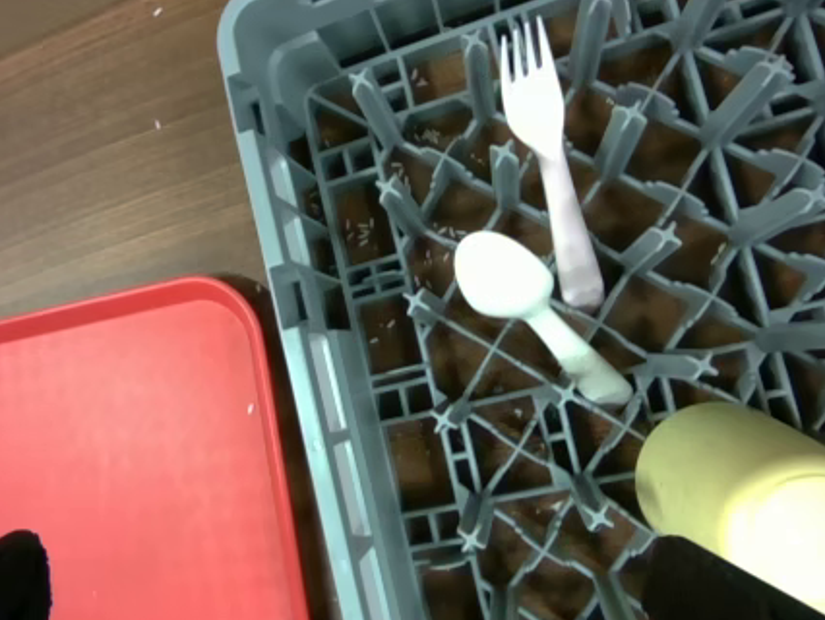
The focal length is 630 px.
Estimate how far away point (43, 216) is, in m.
0.440
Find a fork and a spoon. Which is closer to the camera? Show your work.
Fork: pixel (527, 64), depth ≈ 26.6 cm
Spoon: pixel (504, 278), depth ≈ 24.2 cm
Compare the depths: 24.2 < 26.6
Closer: spoon
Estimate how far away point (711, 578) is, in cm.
7.9
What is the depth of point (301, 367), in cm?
27.9
